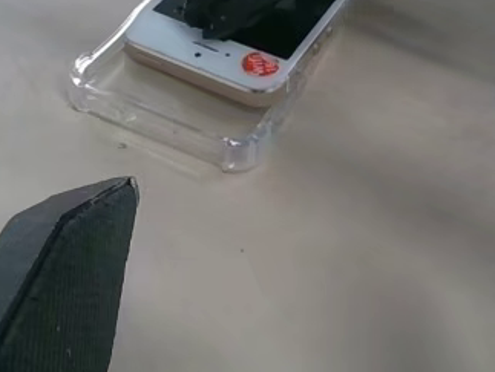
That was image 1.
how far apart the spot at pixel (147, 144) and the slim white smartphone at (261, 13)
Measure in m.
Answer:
0.055
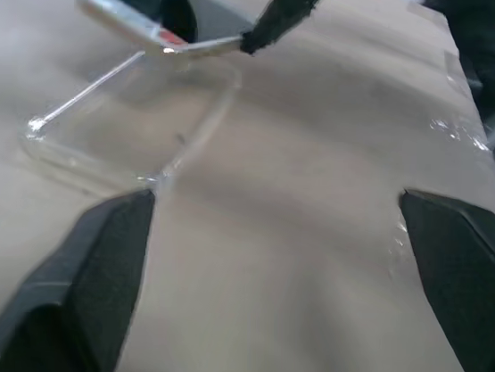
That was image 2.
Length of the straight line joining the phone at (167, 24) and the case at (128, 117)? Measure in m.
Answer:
0.047
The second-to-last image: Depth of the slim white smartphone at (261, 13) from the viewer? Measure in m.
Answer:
0.182
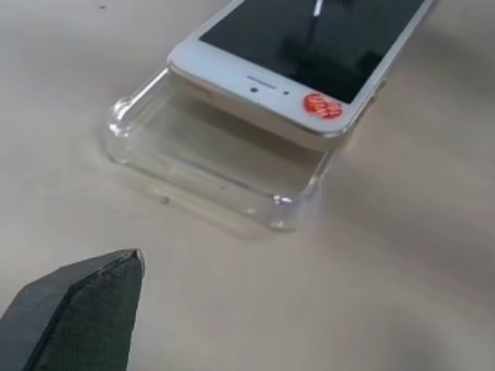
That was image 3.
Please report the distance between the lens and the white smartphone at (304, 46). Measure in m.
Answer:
0.178
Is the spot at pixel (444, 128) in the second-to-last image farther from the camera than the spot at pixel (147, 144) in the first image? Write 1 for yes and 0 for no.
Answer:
1
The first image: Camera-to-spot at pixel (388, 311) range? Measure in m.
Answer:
0.133
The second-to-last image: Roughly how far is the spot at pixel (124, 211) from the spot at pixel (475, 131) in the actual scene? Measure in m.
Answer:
0.264
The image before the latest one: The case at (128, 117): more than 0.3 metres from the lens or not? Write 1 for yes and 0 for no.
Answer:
0
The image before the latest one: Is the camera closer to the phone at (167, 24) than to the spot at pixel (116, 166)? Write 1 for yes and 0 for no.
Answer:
0
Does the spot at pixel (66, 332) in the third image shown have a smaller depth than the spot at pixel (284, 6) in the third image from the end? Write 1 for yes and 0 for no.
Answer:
1
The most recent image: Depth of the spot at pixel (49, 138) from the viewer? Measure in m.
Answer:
0.157
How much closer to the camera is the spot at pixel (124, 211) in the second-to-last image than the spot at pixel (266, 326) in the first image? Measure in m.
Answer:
0.052
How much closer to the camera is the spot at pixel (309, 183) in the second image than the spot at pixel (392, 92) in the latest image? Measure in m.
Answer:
0.034
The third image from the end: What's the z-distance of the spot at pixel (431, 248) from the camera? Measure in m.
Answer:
0.144
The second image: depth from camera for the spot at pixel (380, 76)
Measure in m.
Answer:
0.277
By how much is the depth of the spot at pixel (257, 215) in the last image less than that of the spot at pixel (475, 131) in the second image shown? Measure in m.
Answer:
0.106
